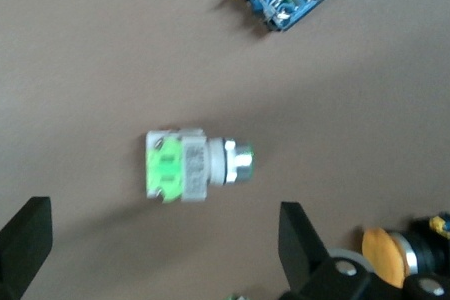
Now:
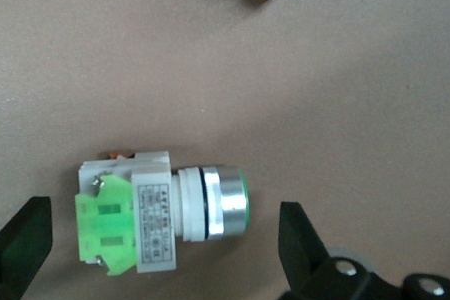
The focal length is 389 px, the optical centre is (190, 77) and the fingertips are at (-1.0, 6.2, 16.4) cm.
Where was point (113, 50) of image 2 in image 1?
[168, 61]
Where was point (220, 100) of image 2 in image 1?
[236, 95]
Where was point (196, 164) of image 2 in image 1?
[220, 135]
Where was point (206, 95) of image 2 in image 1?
[227, 92]
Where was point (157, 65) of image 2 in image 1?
[196, 71]
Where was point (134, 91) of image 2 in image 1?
[181, 87]
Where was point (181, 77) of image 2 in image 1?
[211, 80]
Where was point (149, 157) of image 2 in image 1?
[190, 130]
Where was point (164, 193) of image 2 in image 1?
[201, 149]
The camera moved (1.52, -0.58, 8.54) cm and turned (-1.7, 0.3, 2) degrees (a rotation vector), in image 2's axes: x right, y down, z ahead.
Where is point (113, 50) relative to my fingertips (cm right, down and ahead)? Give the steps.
In image 1: (168, 61)
Lens distortion: small
With the camera's turn undone = (168, 61) rotated by (1.7, -0.3, -2) degrees = (165, 50)
Parallax in x = 165 - 113 = 52 px
Pixels from centre = 165 - 190 = -25 px
Depth = (focal length · move right - pixels from centre · move ahead) / parallax = (389 · 1.52 - (-25) · 8.54) / 52 = (591.28 - (-213.5)) / 52 = 804.78 / 52 = 15.5 cm
Right of the camera = (x - centre x) · depth / focal length = (113 - 190) · 15.5 / 389 = -3.1 cm
Down from the camera = (y - centre y) · depth / focal length = (50 - 77) · 15.5 / 389 = -1.1 cm
From the fingertips = (right, down, depth) - fingertips = (-3.1, -1.1, 15.5) - (-1.0, 6.2, 16.4) = (-2.1, -7.3, -0.9) cm
Is that point where the fingertips would close? no
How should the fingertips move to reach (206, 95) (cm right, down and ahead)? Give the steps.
In image 1: (227, 92)
Lens distortion: small
With the camera's turn undone = (227, 92) rotated by (1.7, -0.3, -2) degrees = (225, 79)
Parallax in x = 225 - 206 = 19 px
Pixels from centre = 225 - 190 = 35 px
Depth = (focal length · move right - pixels from centre · move ahead) / parallax = (389 · 1.52 - 35 · 8.54) / 19 = (591.28 - 298.9) / 19 = 292.38 / 19 = 15.4 cm
Right of the camera = (x - centre x) · depth / focal length = (206 - 190) · 15.4 / 389 = 0.6 cm
Down from the camera = (y - centre y) · depth / focal length = (95 - 77) · 15.4 / 389 = 0.7 cm
From the fingertips = (right, down, depth) - fingertips = (0.6, 0.7, 15.4) - (-1.0, 6.2, 16.4) = (1.6, -5.5, -1.0) cm
Is that point where the fingertips would close? no
